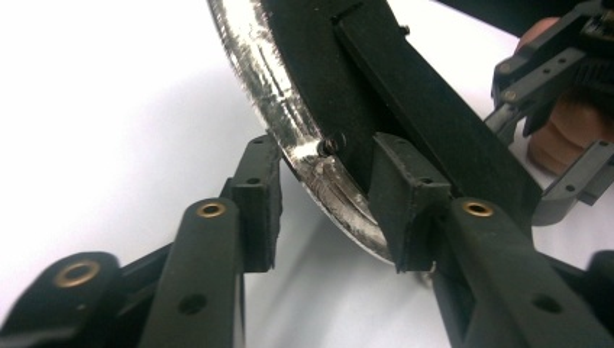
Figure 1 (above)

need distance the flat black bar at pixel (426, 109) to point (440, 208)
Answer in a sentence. Going straight from the flat black bar at pixel (426, 109) to point (440, 208) covers 40 mm.
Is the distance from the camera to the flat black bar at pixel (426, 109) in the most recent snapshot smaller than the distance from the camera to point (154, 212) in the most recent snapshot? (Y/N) Y
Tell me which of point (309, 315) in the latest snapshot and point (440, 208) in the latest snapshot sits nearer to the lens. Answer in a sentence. Comparing point (309, 315) in the latest snapshot with point (440, 208) in the latest snapshot, the nearer to the camera is point (440, 208) in the latest snapshot.
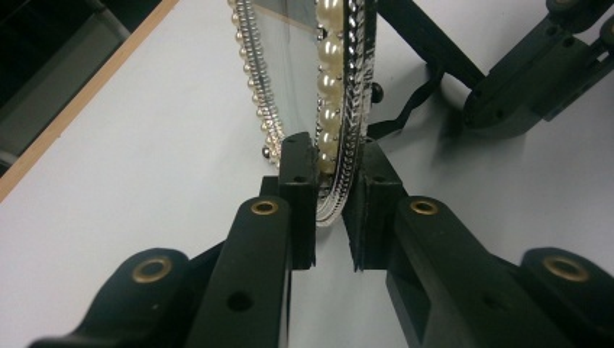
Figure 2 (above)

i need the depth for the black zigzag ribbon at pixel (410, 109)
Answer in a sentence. Relative to the camera, the black zigzag ribbon at pixel (410, 109) sits at a depth of 168 mm.
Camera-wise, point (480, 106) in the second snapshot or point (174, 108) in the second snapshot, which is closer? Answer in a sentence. Between point (480, 106) in the second snapshot and point (174, 108) in the second snapshot, the one closer to the camera is point (480, 106) in the second snapshot.
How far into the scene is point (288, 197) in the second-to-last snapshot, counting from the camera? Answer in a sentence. The image puts point (288, 197) in the second-to-last snapshot at a depth of 163 mm.
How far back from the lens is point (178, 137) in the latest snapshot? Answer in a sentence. In camera coordinates, point (178, 137) in the latest snapshot has a depth of 238 mm.
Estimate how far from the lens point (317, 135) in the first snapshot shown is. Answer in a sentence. From the look of it, point (317, 135) in the first snapshot shown is 96 mm from the camera.
